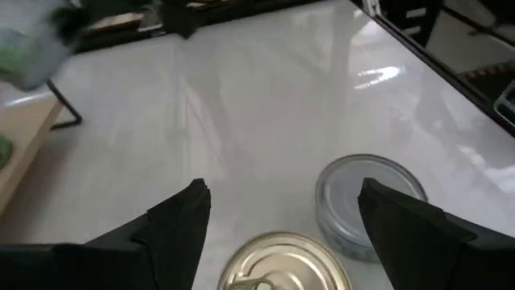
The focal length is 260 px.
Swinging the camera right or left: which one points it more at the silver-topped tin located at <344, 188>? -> right
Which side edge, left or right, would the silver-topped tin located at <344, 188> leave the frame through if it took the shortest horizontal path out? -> right
